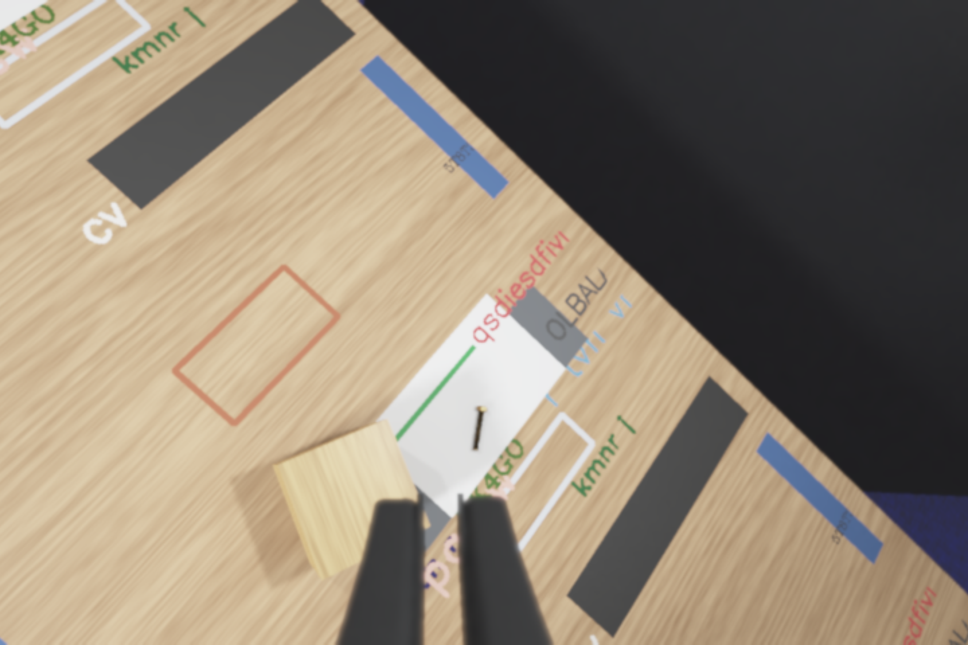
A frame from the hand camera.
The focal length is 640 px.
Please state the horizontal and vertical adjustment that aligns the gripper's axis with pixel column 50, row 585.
Left by 19.4 centimeters; down by 18.0 centimeters
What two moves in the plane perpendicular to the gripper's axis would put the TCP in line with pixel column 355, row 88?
Left by 5.2 centimeters; up by 4.7 centimeters
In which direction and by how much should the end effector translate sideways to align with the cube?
Left by 4.6 centimeters
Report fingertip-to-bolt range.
30.5 centimeters
